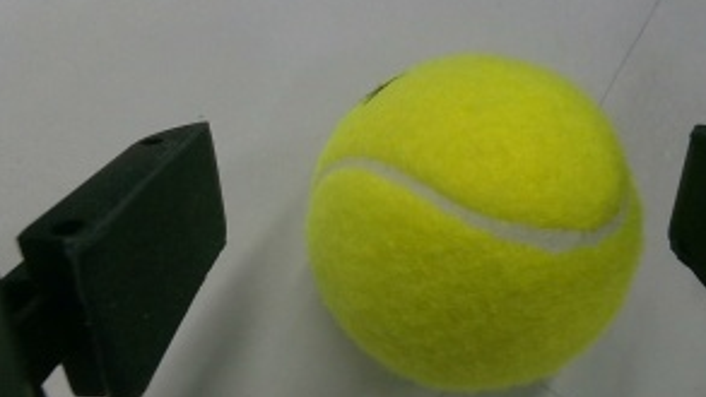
How far back from the lens is the yellow-green tennis ball (inches)? Leave out the unit. 3.1
Measure the width of the yellow-green tennis ball from the image. Report lengths in inches. Leave out the unit. 2.3
